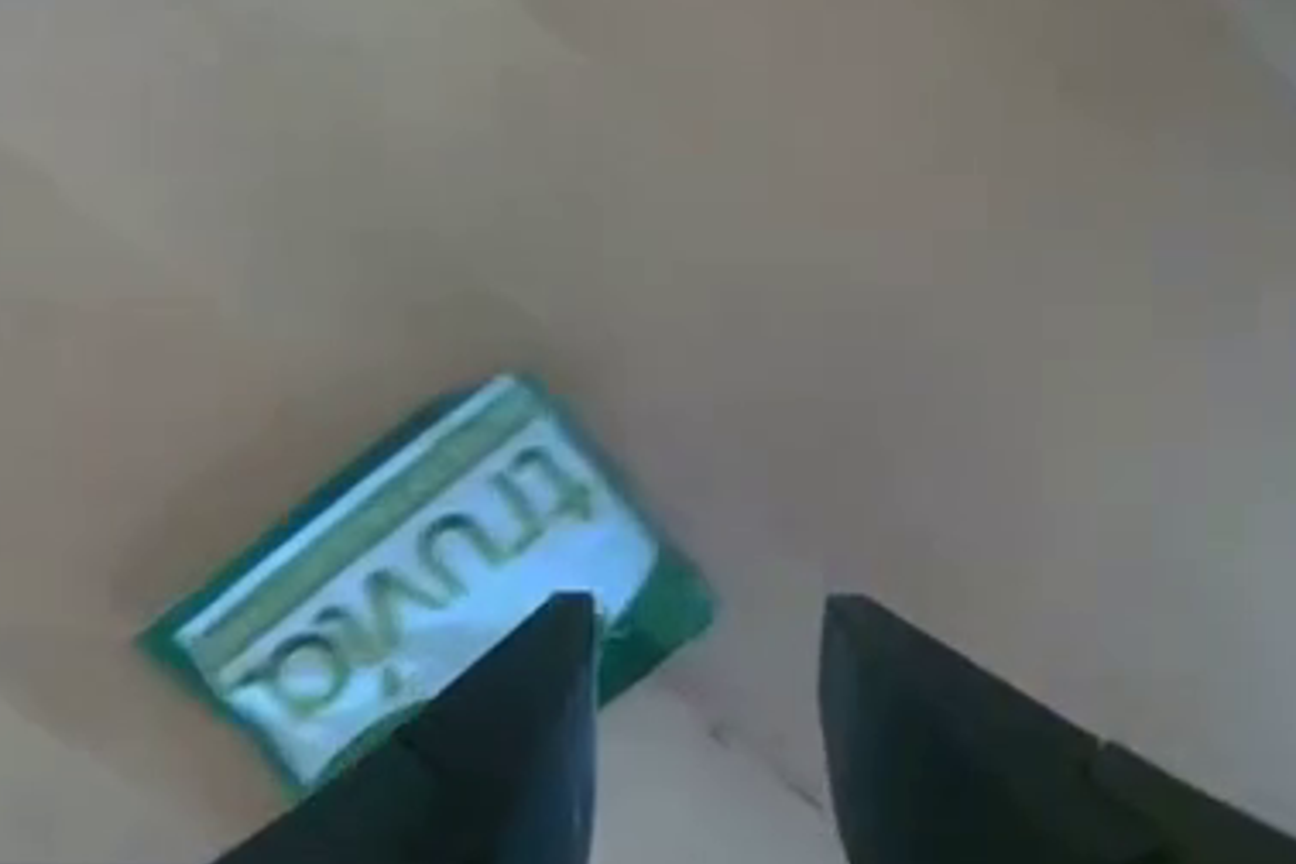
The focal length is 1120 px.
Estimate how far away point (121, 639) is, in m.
0.12
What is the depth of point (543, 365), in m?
0.12
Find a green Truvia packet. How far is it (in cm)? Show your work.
Location: (478, 519)
Edge pixels: (270, 753), (615, 477)
Apparent size = sqrt((615 - 270)^2 + (753 - 477)^2) = 442 px
Physical size ≈ 4.9 cm
Depth = focal length * physical size / apparent size = 1120 * 4.9 / 442 = 12.4 cm
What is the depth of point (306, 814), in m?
0.06
